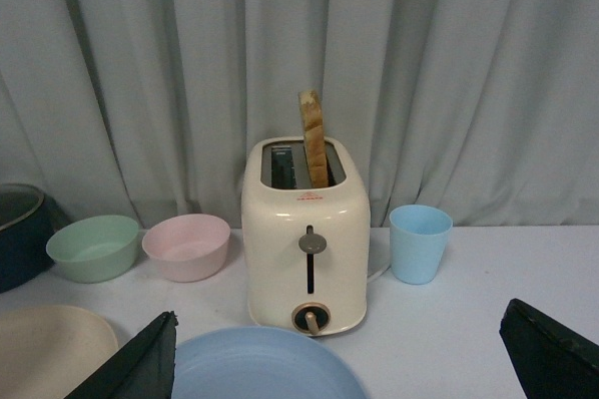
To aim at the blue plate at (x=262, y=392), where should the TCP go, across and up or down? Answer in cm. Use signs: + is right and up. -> [-3.5, -25.5]
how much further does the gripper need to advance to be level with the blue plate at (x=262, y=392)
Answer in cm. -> 16.9
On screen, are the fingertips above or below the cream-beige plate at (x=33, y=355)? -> above
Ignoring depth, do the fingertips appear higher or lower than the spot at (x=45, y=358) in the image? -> higher
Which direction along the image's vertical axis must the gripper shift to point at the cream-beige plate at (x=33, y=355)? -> down
